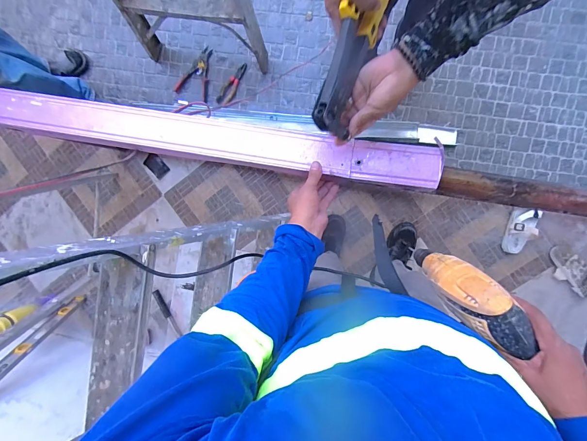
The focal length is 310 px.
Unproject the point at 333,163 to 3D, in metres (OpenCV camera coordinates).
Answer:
(0.073, -0.105, 0.573)

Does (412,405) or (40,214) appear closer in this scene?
(412,405)

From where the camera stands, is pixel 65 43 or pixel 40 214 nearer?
pixel 65 43

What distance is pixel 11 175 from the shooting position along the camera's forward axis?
1.627m

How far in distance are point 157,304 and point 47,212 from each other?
2.325 feet

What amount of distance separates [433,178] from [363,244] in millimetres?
827

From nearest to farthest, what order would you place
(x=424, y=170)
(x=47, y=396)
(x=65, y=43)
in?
1. (x=424, y=170)
2. (x=47, y=396)
3. (x=65, y=43)

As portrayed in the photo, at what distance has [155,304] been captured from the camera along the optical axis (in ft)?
4.915

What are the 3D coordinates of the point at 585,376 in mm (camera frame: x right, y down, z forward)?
(313, 166, 333)

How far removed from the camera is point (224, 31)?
1333mm

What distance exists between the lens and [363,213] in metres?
1.361

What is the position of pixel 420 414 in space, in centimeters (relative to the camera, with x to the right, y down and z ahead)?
(8.7, 13.3, 21.3)

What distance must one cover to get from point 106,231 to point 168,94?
2.368ft

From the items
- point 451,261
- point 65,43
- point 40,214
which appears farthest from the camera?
point 40,214

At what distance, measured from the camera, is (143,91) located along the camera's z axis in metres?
1.421

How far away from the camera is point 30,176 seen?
5.361 feet

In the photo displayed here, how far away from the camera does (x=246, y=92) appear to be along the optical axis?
1.366 metres

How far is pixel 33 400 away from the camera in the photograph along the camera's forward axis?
3.917 ft

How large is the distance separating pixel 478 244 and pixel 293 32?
1.203 meters

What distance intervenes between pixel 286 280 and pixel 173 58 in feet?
4.444

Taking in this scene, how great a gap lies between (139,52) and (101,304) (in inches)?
51.88

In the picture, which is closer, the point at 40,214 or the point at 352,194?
the point at 352,194

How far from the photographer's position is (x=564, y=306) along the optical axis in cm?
131.5
